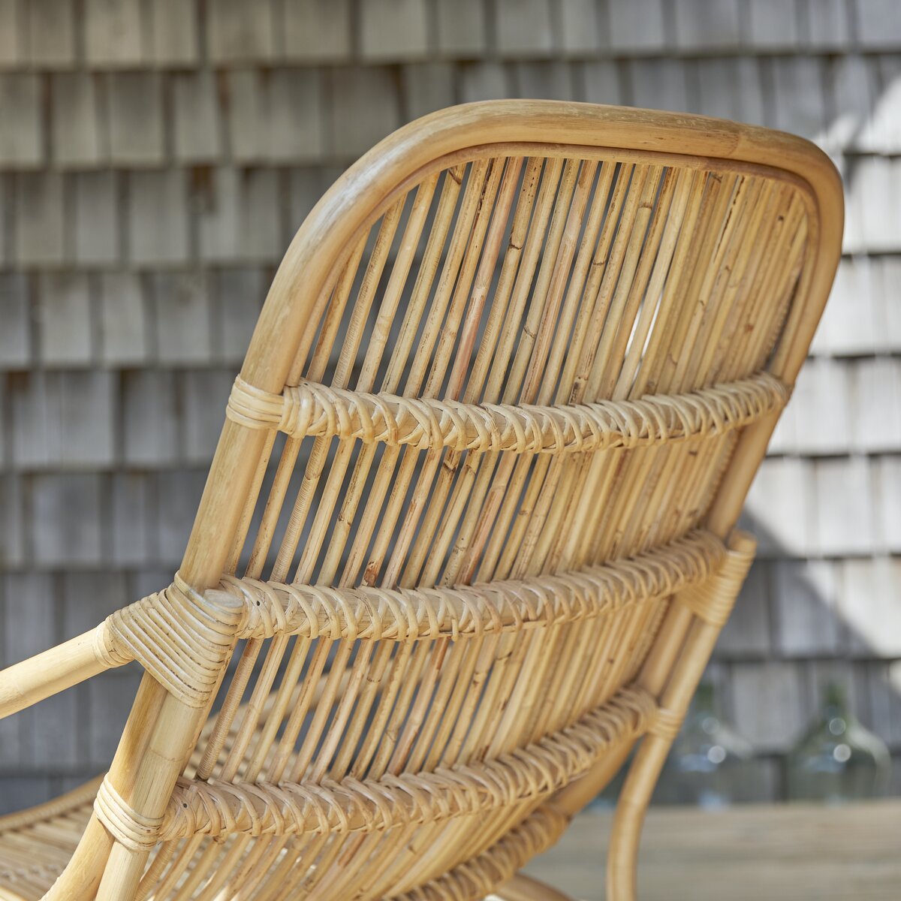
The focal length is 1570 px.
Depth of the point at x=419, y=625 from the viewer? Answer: 1.46 m.
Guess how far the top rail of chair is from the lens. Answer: 1.40 m.
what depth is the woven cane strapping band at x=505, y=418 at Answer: 1.45 m.
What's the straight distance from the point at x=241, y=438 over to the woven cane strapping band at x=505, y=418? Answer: 0.25 m.
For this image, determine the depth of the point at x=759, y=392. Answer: 1.65 m.
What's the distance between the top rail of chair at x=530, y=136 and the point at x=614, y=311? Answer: 0.20 m.
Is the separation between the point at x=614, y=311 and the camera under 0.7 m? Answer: No.
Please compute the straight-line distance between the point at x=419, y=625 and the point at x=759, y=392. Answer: 0.46 m.
